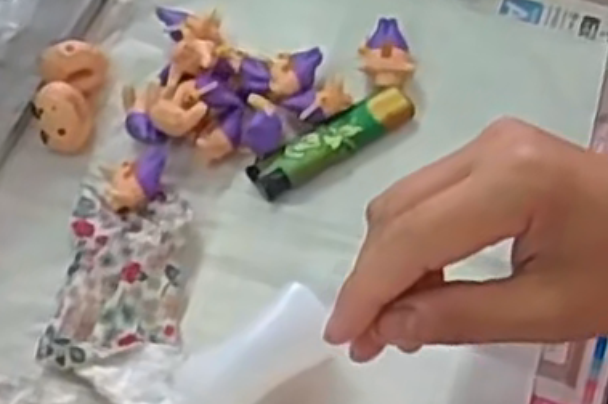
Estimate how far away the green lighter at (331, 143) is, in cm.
46.8
